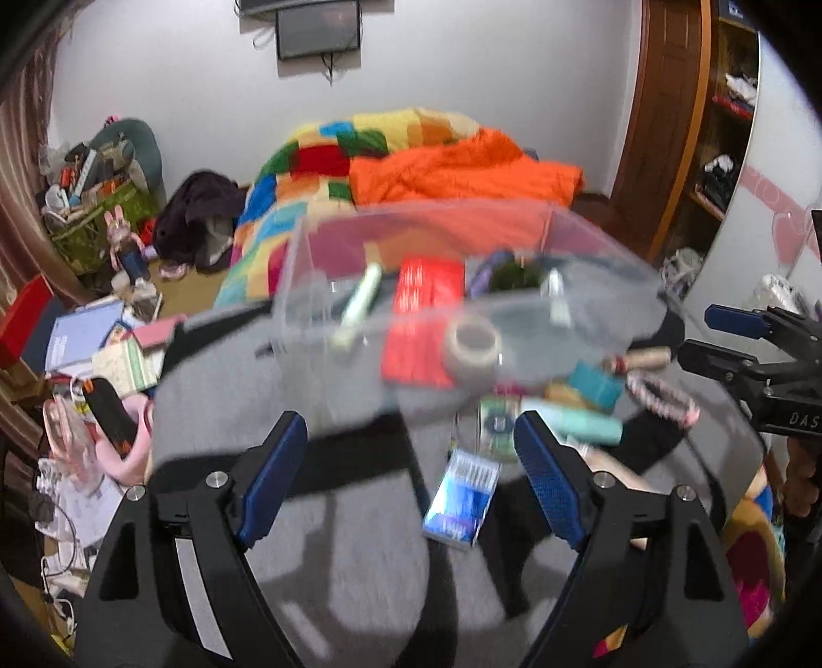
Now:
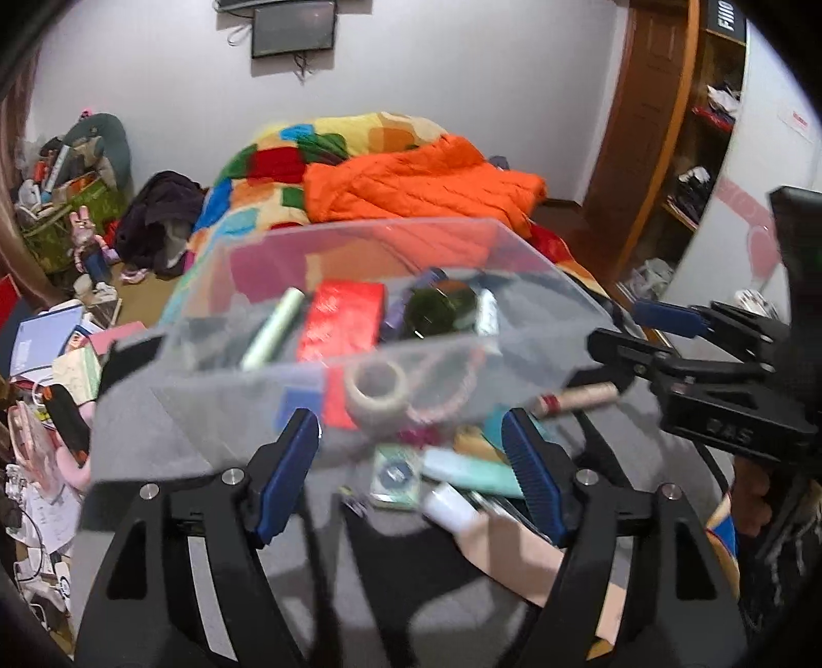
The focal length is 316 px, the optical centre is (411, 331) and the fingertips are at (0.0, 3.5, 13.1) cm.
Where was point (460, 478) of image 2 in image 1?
[557, 426]
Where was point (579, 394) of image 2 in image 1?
[641, 357]
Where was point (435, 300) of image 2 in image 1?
[514, 272]
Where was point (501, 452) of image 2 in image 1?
[592, 402]
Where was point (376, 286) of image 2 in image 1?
[457, 261]
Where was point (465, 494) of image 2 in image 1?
[564, 440]
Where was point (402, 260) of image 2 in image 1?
[460, 247]
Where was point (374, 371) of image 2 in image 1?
[472, 327]
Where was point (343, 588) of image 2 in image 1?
[453, 540]
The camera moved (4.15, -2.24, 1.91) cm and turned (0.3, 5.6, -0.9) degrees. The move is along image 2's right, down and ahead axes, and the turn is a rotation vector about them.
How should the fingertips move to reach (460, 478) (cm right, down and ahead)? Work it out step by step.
Match in image 1: (557, 426)
Lens distortion: too large to triangulate
Estimated depth ≈ 15.9 cm
Right of the camera ≈ 2.7 cm
Down from the camera ≈ 8.0 cm
Offset = (right, down, depth) − fingertips = (2.7, 8.0, 15.9) − (0.0, 3.5, 13.1) = (2.7, 4.5, 2.8) cm
Is that point where the fingertips would close? no
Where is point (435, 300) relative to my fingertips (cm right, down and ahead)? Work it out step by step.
Match in image 1: (514, 272)
Lens distortion: too large to triangulate
Estimated depth ≈ 21.1 cm
Right of the camera = (x − centre x) × depth ÷ focal length = (435 − 411) × 21.1 ÷ 316 = 1.6 cm
Down from the camera = (y − centre y) × depth ÷ focal length = (300 − 331) × 21.1 ÷ 316 = -2.1 cm
Offset = (right, down, depth) − fingertips = (1.6, -2.1, 21.1) − (0.0, 3.5, 13.1) = (1.6, -5.6, 8.0) cm
Is that point where the fingertips would close? no
